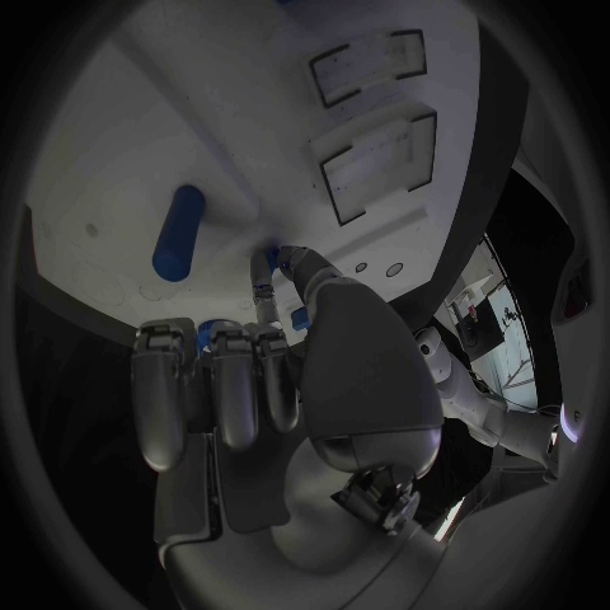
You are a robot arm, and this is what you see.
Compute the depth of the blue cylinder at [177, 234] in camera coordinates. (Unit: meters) 0.056 meters
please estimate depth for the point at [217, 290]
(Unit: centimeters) 15.2 centimeters
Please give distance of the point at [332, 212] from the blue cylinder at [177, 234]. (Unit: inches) 3.9 inches
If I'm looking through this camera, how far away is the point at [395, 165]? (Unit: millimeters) 86 millimeters
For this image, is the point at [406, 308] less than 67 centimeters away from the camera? Yes
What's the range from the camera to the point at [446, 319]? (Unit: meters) 1.233 meters
